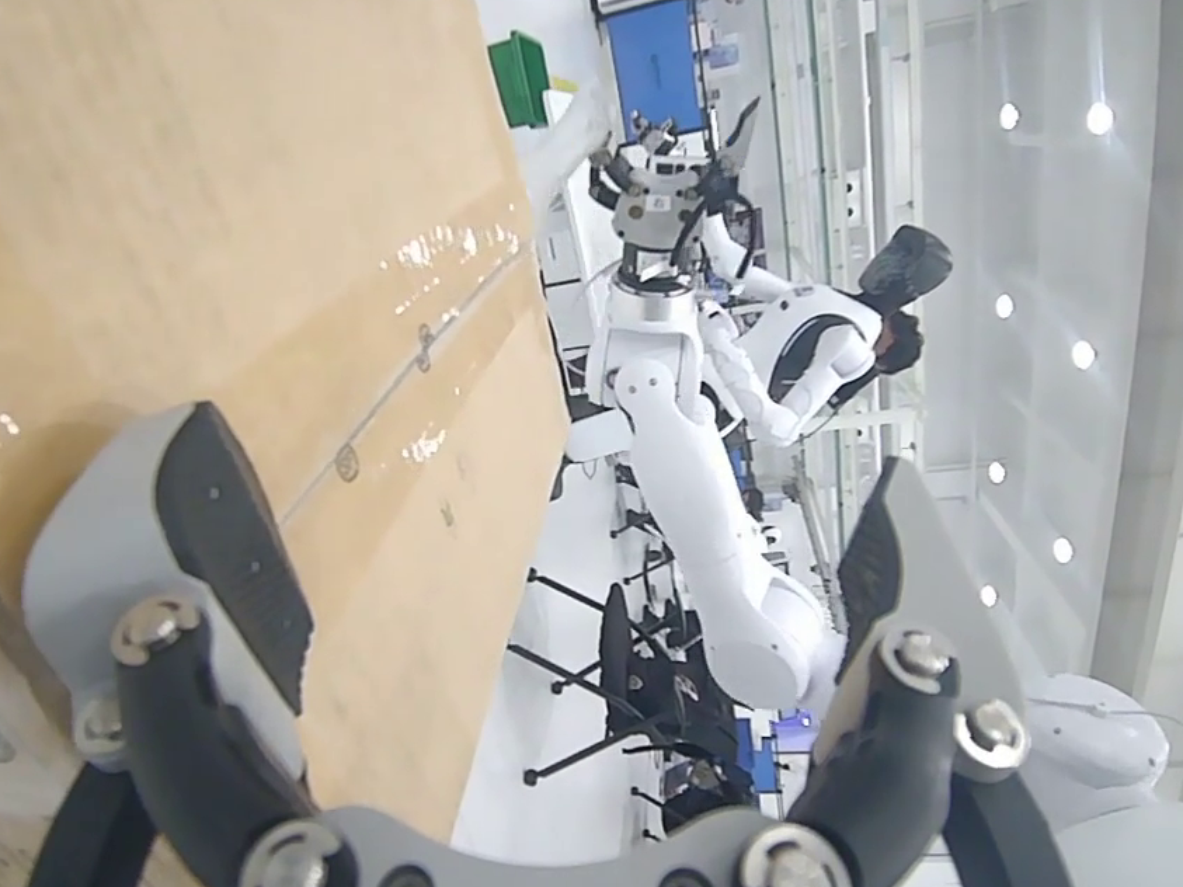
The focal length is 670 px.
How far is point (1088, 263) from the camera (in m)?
4.770
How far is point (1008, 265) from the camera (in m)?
5.539
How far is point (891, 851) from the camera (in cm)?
6.4
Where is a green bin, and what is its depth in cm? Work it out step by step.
Position in the image: (517, 59)
Edge pixels: (512, 34), (531, 126)
Span in pixels = √((531 - 512)² + (126 - 34)²) = 94 px
True span ≈ 24.6 cm
Distance from the camera = focal length · true span / span in pixels = 670 · 24.6 / 94 = 175.3 cm
